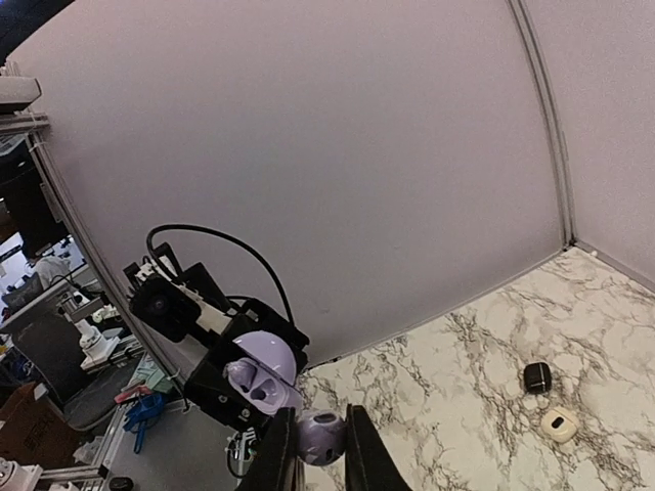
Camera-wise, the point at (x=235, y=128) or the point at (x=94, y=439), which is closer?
The point at (x=235, y=128).
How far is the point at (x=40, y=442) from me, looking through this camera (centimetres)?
165.7cm.
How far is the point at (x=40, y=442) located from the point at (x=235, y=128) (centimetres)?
263.3cm.
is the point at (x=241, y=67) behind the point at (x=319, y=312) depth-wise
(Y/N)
N.
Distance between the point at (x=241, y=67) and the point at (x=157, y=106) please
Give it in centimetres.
17.2cm.
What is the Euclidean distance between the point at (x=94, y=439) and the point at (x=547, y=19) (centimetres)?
266.4cm.
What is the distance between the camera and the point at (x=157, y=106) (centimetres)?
57.3cm.
